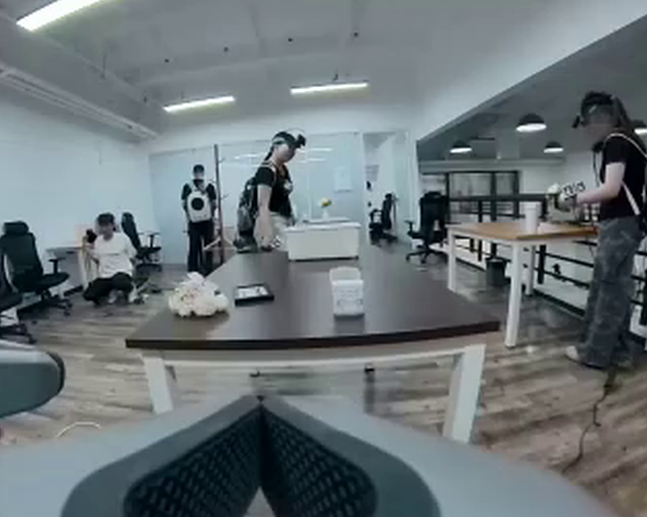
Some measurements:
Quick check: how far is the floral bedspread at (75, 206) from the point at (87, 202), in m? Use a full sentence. I don't see a floral bedspread.
Point to any container, then give the depth in m. (349, 289), 0.71 m
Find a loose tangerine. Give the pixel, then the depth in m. I can't find the loose tangerine in this picture.
How much distance separates the camera from the tub at (332, 242), in m? Use a full sentence. Looking through the camera, the tub at (332, 242) is about 1.42 m away.
